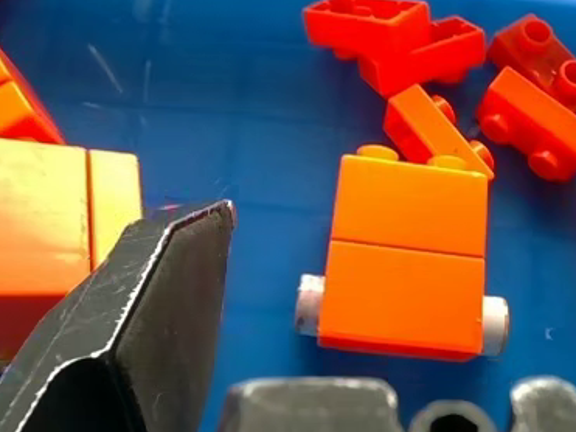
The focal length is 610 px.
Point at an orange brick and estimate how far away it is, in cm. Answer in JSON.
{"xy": [393, 202], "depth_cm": 13.3}
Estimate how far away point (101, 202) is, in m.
0.117
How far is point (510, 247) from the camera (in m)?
0.159
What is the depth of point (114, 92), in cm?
16.0
